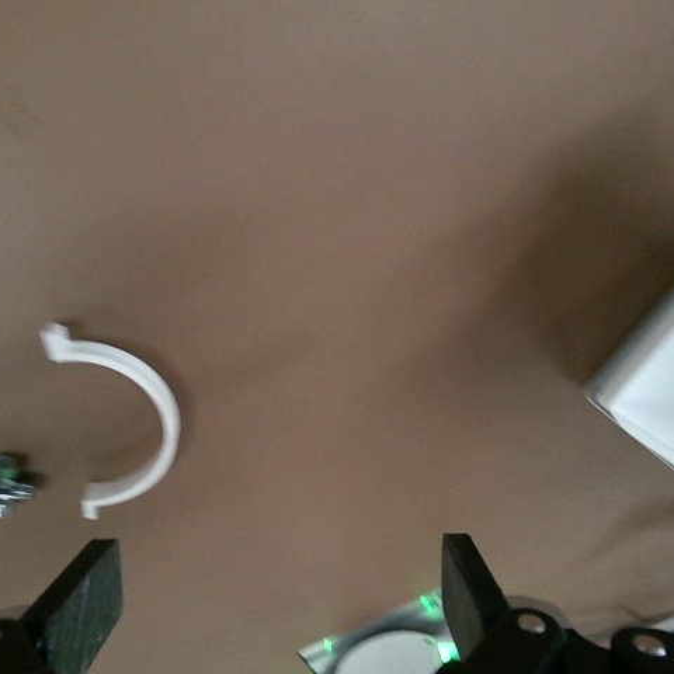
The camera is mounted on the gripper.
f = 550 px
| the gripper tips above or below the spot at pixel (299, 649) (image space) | above |
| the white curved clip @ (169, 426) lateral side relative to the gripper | left |
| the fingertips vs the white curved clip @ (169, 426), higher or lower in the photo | lower |
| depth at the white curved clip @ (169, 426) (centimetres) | 50 |
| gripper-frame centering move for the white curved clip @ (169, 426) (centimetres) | 13 left, then 4 down |
